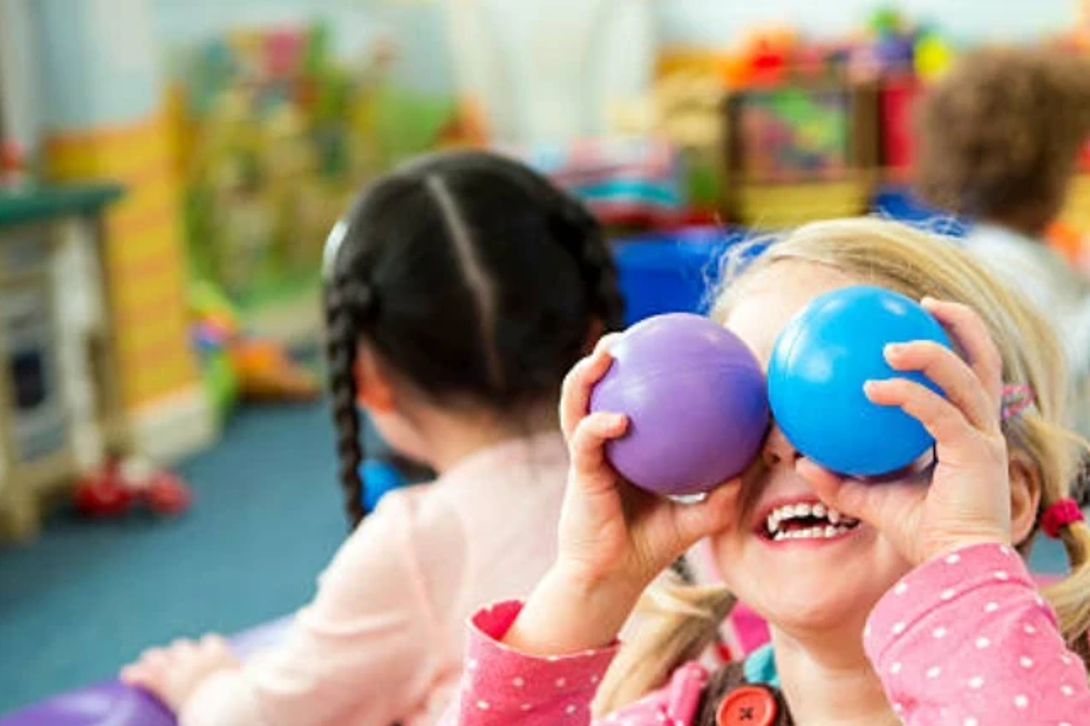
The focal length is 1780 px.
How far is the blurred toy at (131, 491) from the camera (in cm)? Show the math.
Edges: (70, 496), (190, 491)
Actual size ≈ 20.6 cm
Size in pixels = √((190 - 70)² + (496 - 491)²) = 120 px
Distance from the camera = focal length · actual size / size in pixels = 1780 · 20.6 / 120 = 305.6 cm
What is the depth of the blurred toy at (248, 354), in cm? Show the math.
Edges: (191, 283), (316, 397)
Actual size ≈ 37.1 cm
Size in pixels = √((316 - 191)² + (397 - 283)²) = 169 px
Distance from the camera = focal length · actual size / size in pixels = 1780 · 37.1 / 169 = 390.8 cm
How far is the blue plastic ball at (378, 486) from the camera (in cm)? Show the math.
Edges: (371, 458), (371, 511)
Actual size ≈ 4.5 cm
Size in pixels = 511 - 458 = 53 px
Distance from the camera = focal length · actual size / size in pixels = 1780 · 4.5 / 53 = 151.1 cm
